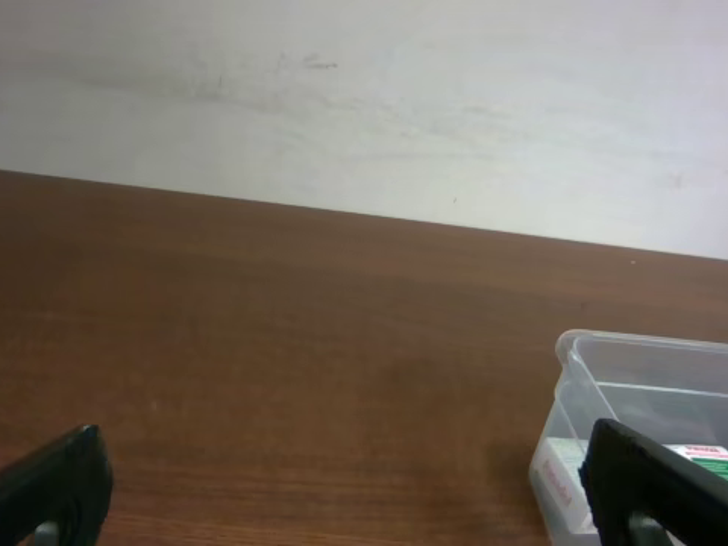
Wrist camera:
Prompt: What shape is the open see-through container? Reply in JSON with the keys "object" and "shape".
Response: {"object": "clear container", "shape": "rectangular box with rounded corners"}

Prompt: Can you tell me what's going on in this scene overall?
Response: A gripper's two black fingers reach in from the bottom corners over a dark brown wooden surface. At the lower right is a clear plastic bin with white packaging inside, some of it with red and green printing. A pale, slightly scuffed wall fills the background, and most of the surface is empty.

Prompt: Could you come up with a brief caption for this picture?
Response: Gripper over a nearly bare table

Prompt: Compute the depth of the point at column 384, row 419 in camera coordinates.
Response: 13 inches.

